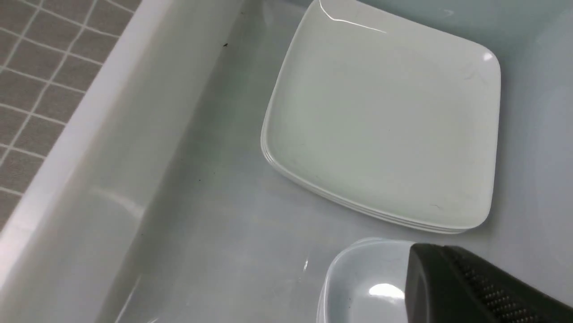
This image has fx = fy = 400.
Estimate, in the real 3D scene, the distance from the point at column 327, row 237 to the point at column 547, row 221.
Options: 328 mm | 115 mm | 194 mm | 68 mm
194 mm
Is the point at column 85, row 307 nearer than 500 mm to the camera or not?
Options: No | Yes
Yes
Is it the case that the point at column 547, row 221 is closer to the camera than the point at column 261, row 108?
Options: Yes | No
Yes
